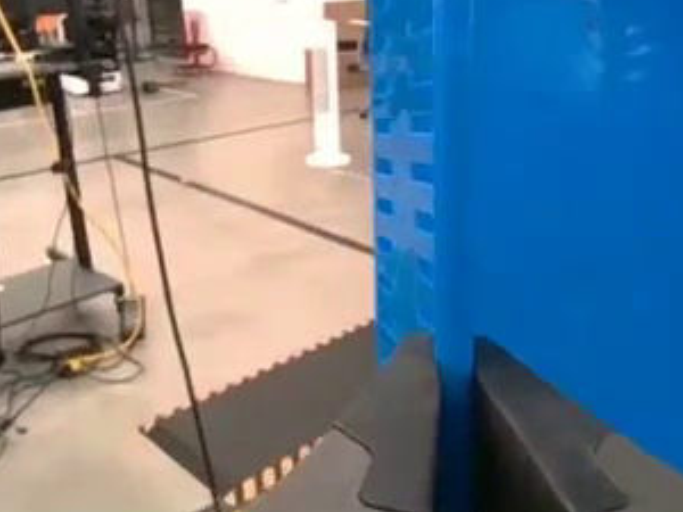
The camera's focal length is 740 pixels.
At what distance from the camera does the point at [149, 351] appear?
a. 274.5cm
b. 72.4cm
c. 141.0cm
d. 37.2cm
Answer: a
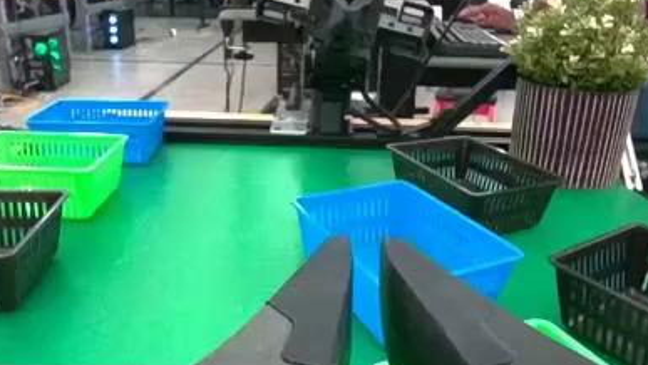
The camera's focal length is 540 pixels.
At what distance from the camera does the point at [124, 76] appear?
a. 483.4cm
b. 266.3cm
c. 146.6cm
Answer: a
